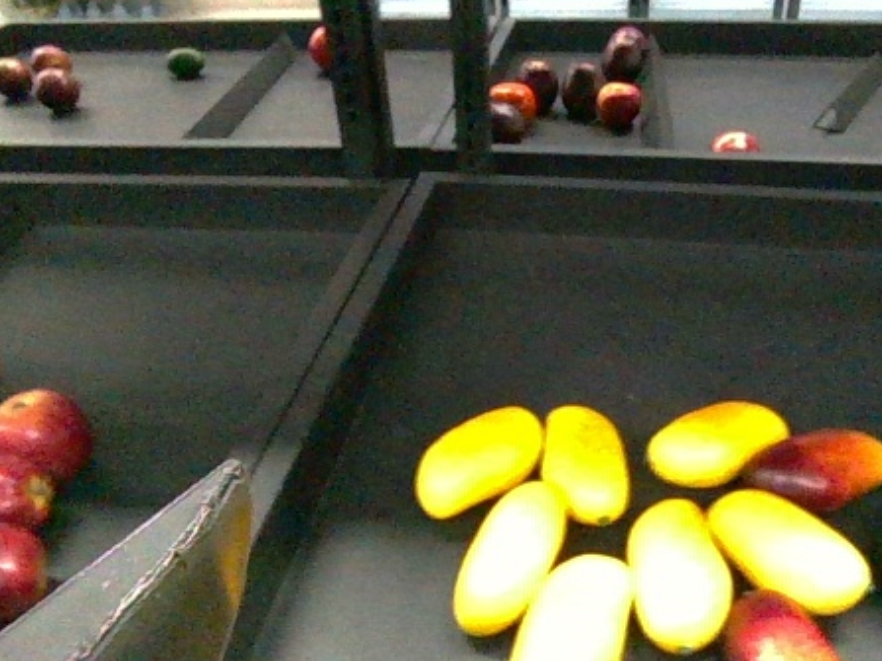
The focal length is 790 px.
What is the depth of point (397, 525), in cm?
62.6
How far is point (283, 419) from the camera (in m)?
0.621
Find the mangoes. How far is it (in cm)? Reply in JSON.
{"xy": [569, 636], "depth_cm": 48.4}
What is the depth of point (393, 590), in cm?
57.4
